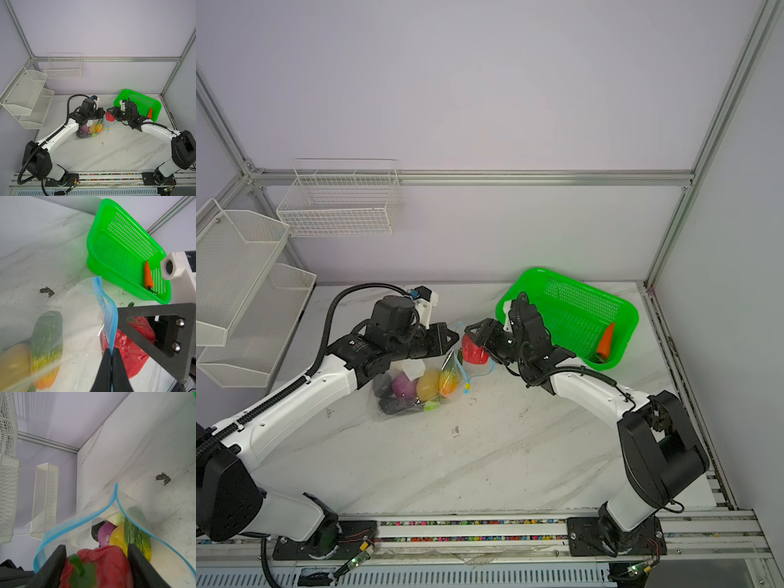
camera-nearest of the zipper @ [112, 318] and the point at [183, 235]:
the zipper @ [112, 318]
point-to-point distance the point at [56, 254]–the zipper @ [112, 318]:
29.8 centimetres
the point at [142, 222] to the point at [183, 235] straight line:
22.7 centimetres
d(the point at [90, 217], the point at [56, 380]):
49.1 centimetres
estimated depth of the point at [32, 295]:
28.4 centimetres
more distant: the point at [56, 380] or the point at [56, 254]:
the point at [56, 254]
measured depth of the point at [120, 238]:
46.2 centimetres
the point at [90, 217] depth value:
43.9 centimetres
